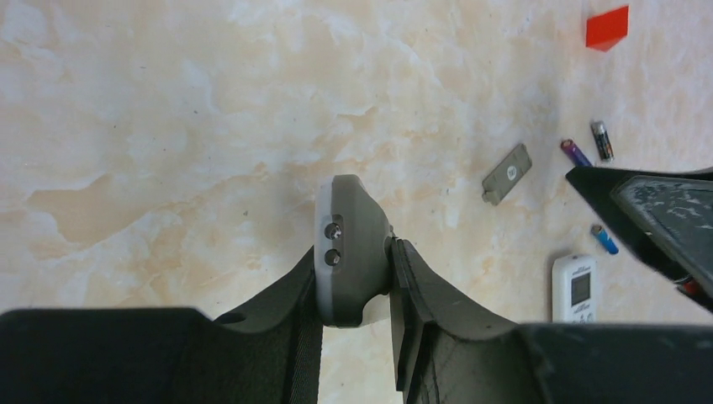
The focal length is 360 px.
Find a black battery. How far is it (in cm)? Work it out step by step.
Position in the image: (601, 140)
Endpoints: (596, 121), (609, 161)
Span in the image = sqrt((609 - 596)**2 + (161 - 121)**2) = 42 px
Physical span ~ 4.2 cm
Depth = focal length * physical span / span in the image = 360 * 4.2 / 42 = 36.0 cm
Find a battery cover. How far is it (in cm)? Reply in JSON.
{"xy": [506, 173], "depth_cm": 29.3}
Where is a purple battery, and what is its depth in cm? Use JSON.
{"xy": [576, 152], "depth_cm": 32.4}
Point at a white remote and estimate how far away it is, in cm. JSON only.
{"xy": [575, 289], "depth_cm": 31.8}
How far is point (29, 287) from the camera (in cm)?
15.4
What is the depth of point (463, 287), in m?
0.28
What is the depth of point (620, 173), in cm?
24.0
